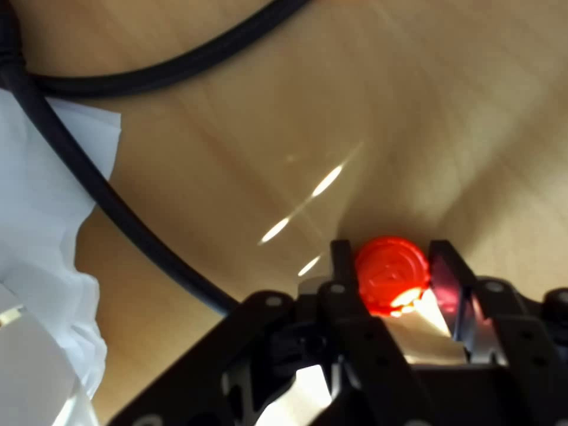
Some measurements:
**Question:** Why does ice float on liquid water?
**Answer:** Ice floats because it is less dense than liquid water.

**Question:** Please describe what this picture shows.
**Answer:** The picture shows a black robotic gripper positioned around a small red object above a light wooden surface, with black cabling and crumpled white material at the left.

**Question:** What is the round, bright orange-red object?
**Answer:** It appears to be a plastic cap.

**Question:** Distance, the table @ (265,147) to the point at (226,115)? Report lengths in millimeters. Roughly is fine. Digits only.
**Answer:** 18

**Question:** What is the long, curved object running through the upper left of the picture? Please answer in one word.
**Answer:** Cable

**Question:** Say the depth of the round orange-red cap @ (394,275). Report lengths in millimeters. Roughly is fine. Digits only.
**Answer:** 157

